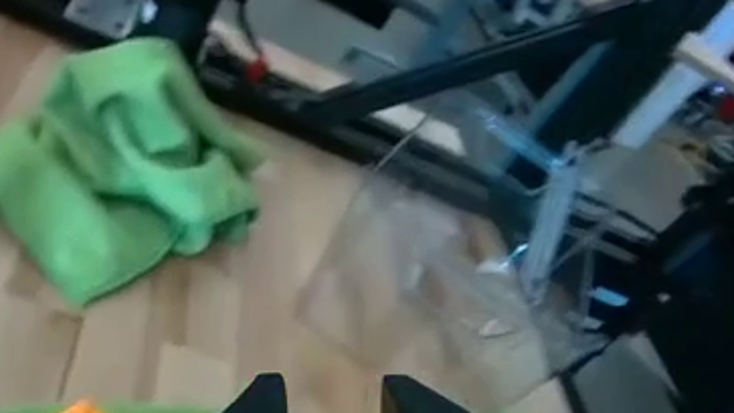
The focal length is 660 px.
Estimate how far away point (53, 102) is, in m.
0.41
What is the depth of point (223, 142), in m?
0.44
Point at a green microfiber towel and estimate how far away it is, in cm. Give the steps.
Location: (112, 173)
Opposite edges: (49, 92), (193, 254)
Size in pixels = sqrt((193 - 49)^2 + (254 - 92)^2) = 217 px
Real size ≈ 13.4 cm
Depth = focal length * real size / size in pixels = 660 * 13.4 / 217 = 40.8 cm
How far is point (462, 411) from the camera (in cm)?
9.0
